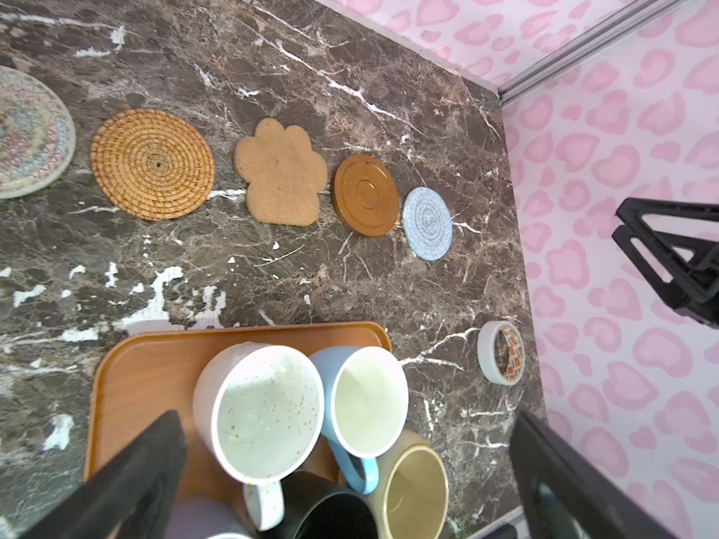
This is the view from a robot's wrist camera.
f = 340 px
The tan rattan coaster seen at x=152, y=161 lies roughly 32 centimeters from the fingertips.
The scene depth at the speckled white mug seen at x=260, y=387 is 34 centimeters.
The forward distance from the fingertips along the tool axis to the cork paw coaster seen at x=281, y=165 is 34 centimeters.
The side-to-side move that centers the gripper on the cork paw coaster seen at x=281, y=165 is 7 centimeters left.
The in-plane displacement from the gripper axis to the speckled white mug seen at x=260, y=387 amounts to 8 centimeters left and 19 centimeters down.
